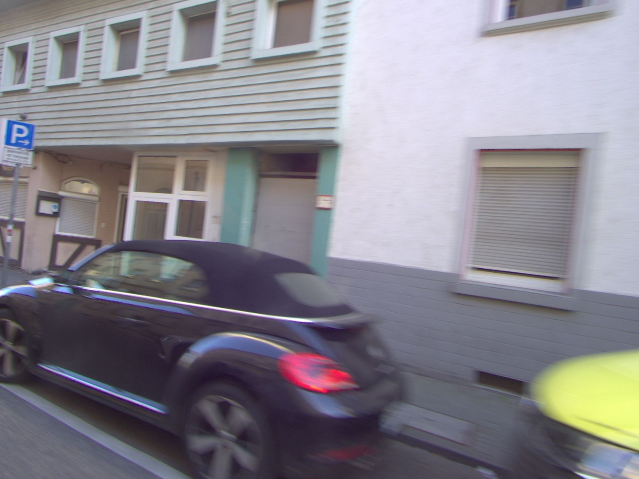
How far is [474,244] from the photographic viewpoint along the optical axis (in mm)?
5241

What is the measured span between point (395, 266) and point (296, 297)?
2368 mm

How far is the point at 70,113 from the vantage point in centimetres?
845

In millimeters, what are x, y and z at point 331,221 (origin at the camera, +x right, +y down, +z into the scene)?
(170, -253, 5935)

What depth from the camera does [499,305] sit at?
191 inches

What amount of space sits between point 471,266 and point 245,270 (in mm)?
3505

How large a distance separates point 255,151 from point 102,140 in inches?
141

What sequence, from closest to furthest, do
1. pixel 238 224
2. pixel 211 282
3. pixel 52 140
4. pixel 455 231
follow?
pixel 211 282, pixel 455 231, pixel 238 224, pixel 52 140

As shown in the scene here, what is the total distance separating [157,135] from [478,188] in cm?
558

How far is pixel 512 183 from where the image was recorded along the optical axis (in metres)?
5.06

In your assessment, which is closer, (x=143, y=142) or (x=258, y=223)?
(x=258, y=223)

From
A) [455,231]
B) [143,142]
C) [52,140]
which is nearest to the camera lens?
[455,231]

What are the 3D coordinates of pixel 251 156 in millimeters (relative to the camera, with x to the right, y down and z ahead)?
(-1157, -1358, 6698)

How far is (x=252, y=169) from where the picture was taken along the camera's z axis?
6769mm

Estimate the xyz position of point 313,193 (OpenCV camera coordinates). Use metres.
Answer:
(-0.11, -0.71, 6.41)

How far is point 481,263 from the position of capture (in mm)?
5179

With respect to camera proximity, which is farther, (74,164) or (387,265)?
(74,164)

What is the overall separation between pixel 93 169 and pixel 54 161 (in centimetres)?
85

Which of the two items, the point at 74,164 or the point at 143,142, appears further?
the point at 74,164

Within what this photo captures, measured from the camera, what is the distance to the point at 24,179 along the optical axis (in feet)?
31.6

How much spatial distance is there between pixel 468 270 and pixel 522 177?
1271mm

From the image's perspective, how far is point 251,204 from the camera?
6806mm

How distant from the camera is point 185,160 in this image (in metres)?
7.61
